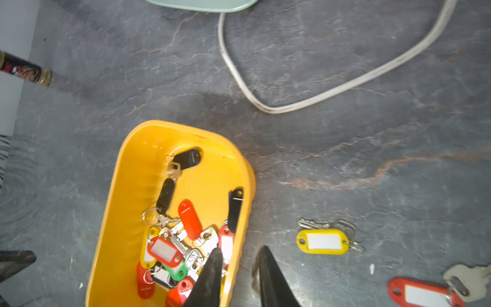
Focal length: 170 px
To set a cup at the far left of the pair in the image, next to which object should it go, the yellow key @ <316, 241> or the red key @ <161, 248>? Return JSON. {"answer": "the red key"}
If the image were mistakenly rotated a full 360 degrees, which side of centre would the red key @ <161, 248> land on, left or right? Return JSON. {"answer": "left"}
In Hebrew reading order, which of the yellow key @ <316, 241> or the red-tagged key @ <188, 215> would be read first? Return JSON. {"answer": "the yellow key"}
